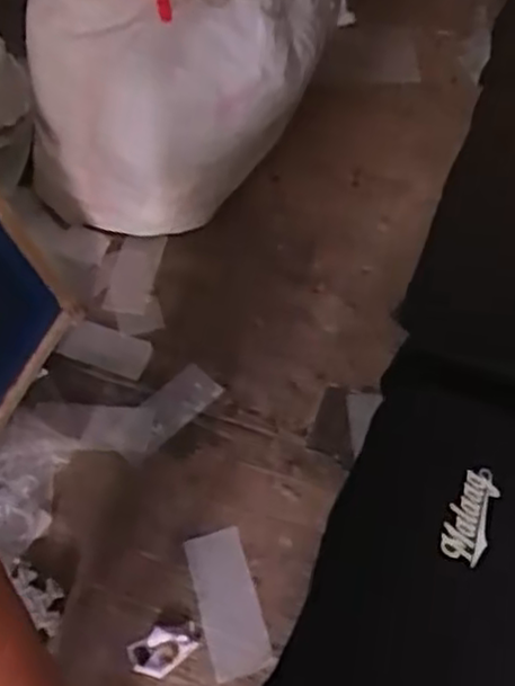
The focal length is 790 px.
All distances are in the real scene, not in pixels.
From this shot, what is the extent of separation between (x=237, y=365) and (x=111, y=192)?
19.48 inches

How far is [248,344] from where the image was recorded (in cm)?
168.5

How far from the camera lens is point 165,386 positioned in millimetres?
1644

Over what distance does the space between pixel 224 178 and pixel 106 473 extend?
0.68m

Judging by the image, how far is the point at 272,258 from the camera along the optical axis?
1768mm

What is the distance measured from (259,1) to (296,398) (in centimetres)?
78.1

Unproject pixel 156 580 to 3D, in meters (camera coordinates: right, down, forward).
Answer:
(-0.182, 0.421, 1.431)

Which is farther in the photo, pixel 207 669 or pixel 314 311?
pixel 314 311

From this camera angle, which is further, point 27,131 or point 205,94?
point 27,131

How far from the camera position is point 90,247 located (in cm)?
179.0

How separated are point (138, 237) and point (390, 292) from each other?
23.53 inches

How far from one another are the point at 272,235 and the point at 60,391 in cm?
58.0

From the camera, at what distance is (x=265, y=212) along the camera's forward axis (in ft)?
5.99

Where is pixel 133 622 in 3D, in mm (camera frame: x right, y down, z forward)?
(-215, 479, 1388)

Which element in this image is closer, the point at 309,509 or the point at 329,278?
the point at 309,509

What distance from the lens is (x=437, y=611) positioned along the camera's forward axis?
668 millimetres

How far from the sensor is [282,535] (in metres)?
1.48

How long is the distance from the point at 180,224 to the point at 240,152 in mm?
234

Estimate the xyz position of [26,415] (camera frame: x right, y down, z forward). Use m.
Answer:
(-0.465, 0.145, 1.573)

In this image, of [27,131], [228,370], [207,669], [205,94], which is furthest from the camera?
[27,131]

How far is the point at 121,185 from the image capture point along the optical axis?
5.661ft

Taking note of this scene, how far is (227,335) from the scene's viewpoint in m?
1.69

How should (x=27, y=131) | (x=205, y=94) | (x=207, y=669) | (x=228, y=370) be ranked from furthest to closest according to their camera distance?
(x=27, y=131) → (x=228, y=370) → (x=205, y=94) → (x=207, y=669)
